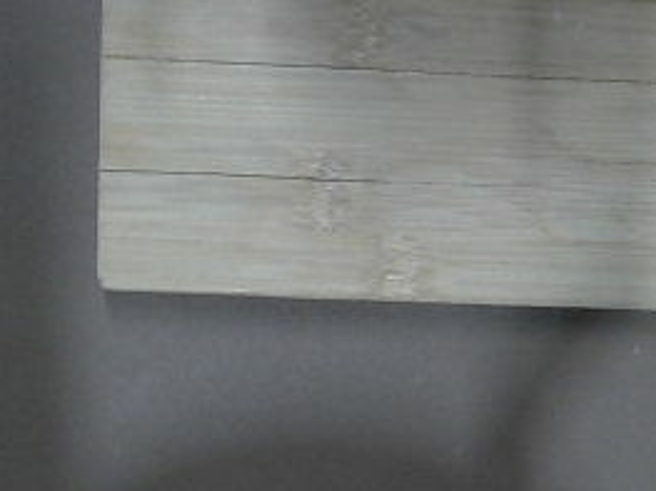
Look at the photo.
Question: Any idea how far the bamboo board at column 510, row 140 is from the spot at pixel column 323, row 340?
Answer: Straight line: 80 mm.

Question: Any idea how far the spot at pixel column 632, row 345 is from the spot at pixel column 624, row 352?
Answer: Straight line: 3 mm.

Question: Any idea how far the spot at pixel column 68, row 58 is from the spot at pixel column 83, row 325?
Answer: Straight line: 77 mm.

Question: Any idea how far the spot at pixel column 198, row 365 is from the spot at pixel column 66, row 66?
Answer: Straight line: 95 mm.

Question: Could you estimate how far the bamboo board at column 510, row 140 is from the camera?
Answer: Its depth is about 320 mm.

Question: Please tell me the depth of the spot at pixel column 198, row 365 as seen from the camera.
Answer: Depth: 340 mm.

